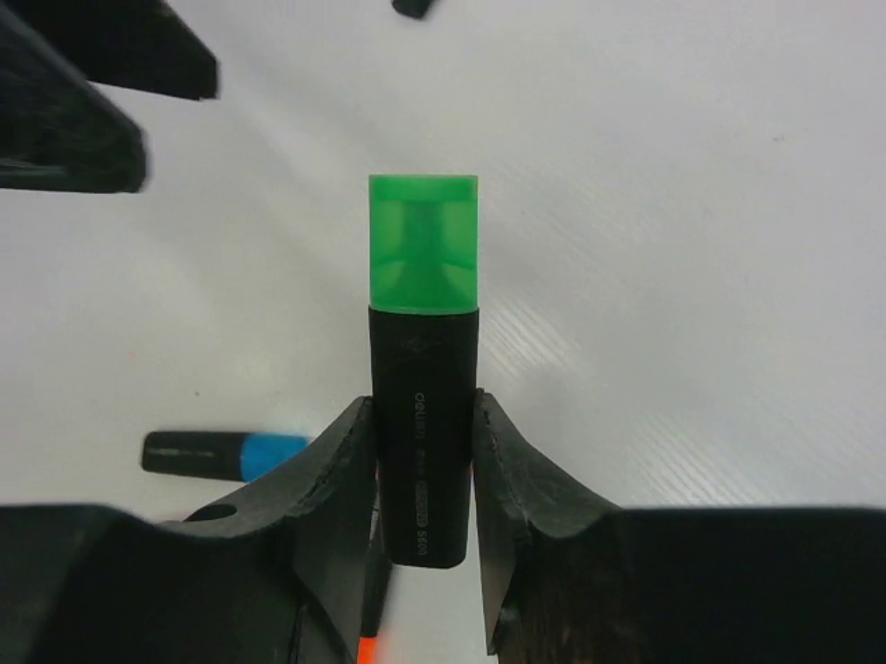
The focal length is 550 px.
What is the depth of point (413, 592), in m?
0.273
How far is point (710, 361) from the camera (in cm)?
25.8
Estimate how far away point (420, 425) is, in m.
0.133
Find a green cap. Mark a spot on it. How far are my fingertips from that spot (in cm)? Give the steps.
Where the fingertips would meet: pixel (426, 406), depth ~ 14.9 cm
Green cap: pixel (422, 215), depth ~ 12.1 cm
Forward = object depth - fingertip depth = 12.1 - 14.9 = -2.8 cm
Right of the fingertips ~ 0.0 cm
Down from the fingertips ~ -4.6 cm
Distance = sqrt(forward**2 + right**2 + down**2) = sqrt((-2.8)**2 + 0.0**2 + (-4.6)**2) = 5.4 cm
